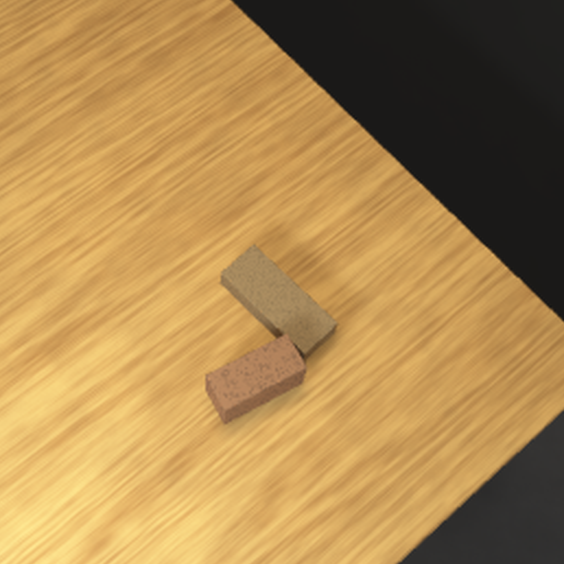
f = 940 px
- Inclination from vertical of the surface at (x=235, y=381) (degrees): 90°
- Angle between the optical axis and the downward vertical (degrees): 23°
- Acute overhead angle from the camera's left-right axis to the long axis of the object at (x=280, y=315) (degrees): 45°
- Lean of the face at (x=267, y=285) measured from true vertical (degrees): 90°
